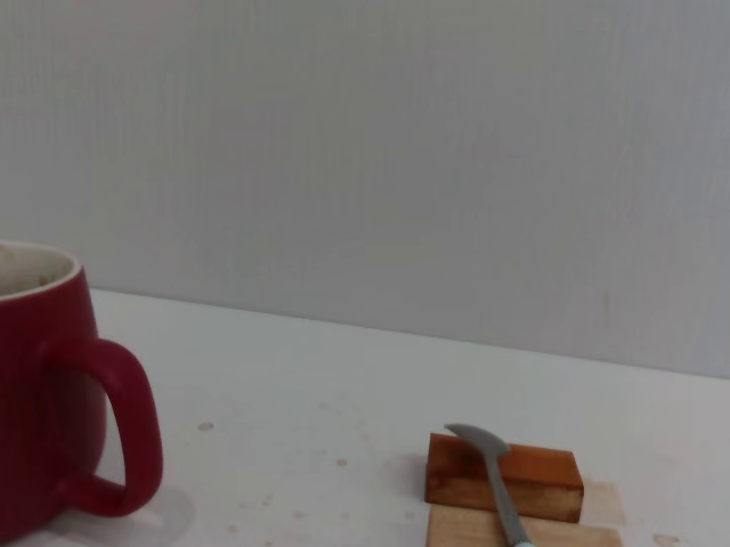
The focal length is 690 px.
Please report the distance between the lens and point (259,376). Use cm. -> 37.6 centimeters
How far back from the lens is point (520,196)? Use cm. -> 41.3 centimeters
Please report the distance between the lens and point (381,414). Use cm. -> 34.7 centimeters
Point (481,196) or point (565,490): which one is nearer the camera? -> point (565,490)
